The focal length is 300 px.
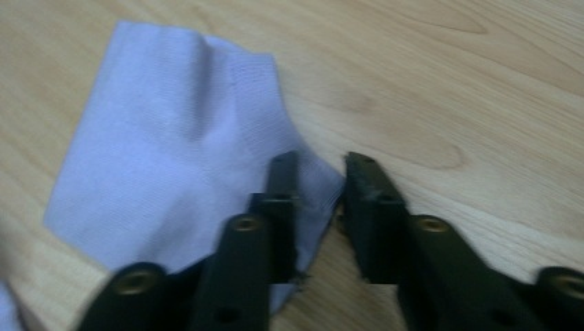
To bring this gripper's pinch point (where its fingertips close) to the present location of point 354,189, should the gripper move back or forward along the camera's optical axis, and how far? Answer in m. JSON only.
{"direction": "back", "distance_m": 0.029}

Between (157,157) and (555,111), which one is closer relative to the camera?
(157,157)

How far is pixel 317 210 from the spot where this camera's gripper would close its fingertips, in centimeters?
2.1

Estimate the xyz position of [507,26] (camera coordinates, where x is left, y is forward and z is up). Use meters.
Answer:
(-0.099, 0.136, 0.063)

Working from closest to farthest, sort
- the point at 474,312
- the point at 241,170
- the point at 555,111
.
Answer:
1. the point at 474,312
2. the point at 241,170
3. the point at 555,111

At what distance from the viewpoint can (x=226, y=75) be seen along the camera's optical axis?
0.118 metres

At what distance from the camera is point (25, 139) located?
0.126m

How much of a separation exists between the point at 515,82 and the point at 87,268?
0.600ft

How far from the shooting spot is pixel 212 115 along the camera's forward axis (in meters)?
0.110

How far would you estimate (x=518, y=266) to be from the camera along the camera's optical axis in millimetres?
103

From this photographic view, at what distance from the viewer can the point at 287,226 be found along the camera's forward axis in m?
0.075

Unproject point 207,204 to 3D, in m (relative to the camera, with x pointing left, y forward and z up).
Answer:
(0.027, 0.095, -0.013)

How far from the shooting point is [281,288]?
0.325 ft

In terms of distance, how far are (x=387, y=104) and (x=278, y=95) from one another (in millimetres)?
47

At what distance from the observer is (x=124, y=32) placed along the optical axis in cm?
12.9

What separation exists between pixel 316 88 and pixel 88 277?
113 mm

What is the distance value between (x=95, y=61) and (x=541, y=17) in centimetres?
20.6

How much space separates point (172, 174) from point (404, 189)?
0.083 m

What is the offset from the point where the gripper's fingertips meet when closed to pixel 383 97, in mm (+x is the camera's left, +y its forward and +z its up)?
(-30, 14, 35)

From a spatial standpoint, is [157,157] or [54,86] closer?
[157,157]

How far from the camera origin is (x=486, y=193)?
0.367 ft

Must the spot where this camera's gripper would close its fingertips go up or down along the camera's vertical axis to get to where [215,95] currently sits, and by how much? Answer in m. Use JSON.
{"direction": "up", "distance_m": 0.033}

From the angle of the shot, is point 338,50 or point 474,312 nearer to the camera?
point 474,312

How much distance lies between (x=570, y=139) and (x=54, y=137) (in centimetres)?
21.1

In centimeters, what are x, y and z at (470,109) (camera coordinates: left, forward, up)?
(-7.4, 12.3, 2.3)

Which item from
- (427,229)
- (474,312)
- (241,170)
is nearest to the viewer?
(474,312)

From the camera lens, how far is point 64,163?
0.107 metres
